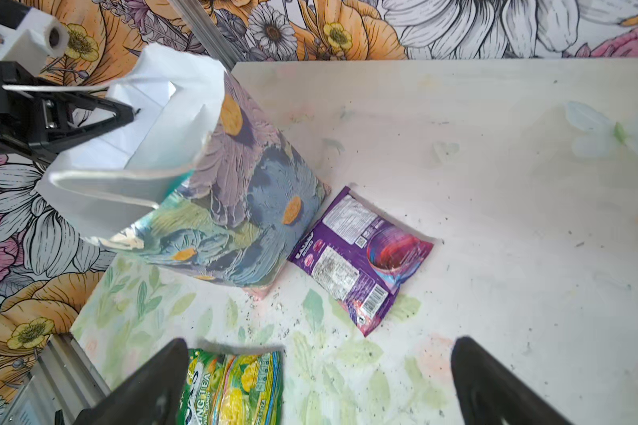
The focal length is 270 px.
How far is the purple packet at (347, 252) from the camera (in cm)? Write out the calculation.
Real size ≈ 13.9 cm
Edges: (312, 228), (398, 289)
Size in the image = √((398 - 312)² + (289 - 228)²) = 105 px
Distance = focal length · real size / size in the image = 270 · 13.9 / 105 = 35.7 cm
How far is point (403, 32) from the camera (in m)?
0.473
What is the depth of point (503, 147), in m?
0.364
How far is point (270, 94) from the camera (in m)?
0.617
